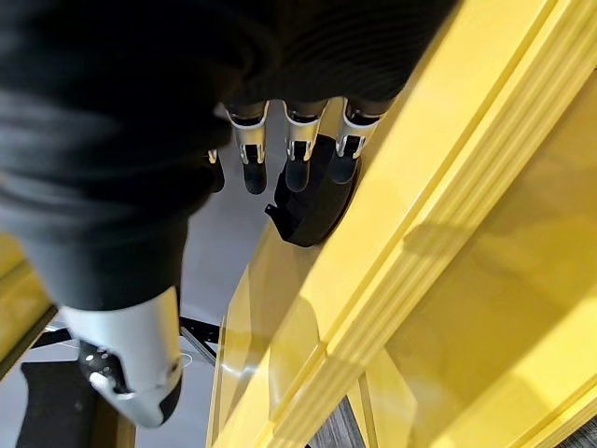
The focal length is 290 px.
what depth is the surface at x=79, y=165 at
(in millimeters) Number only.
50

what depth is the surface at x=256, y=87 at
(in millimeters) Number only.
76

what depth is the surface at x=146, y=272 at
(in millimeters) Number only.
67

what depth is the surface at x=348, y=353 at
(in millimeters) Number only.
219

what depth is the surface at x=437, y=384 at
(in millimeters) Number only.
503

